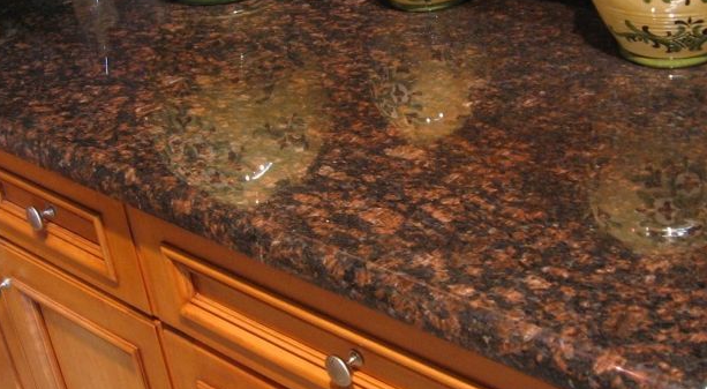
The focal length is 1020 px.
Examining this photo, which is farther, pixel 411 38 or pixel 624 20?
pixel 411 38

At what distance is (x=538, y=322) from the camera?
2.06 feet

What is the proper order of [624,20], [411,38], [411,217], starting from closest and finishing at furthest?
[411,217]
[624,20]
[411,38]

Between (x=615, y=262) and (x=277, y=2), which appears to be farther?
(x=277, y=2)

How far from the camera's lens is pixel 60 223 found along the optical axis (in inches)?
43.4

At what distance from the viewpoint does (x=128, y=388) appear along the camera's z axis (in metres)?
1.15

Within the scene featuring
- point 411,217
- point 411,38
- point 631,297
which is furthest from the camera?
point 411,38

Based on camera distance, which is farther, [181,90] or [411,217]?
[181,90]

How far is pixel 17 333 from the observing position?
1.31m

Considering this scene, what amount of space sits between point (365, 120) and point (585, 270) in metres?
0.32

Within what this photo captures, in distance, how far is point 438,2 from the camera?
1.15 m

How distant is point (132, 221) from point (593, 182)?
446mm

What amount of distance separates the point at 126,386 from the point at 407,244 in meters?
0.54

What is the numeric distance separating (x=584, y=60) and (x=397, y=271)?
0.40 m

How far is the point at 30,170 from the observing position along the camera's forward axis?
1097 millimetres

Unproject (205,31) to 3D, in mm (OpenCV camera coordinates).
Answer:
(-175, -193, 1210)

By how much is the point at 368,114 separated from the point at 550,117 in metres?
0.17

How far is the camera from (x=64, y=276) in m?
1.14

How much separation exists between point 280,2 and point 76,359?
0.50 m

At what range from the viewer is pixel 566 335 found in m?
0.61

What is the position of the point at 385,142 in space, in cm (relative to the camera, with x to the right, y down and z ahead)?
(3, -5, 88)

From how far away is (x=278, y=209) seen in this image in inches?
31.5

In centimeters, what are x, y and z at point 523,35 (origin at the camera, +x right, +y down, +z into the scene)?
(18, -17, 107)
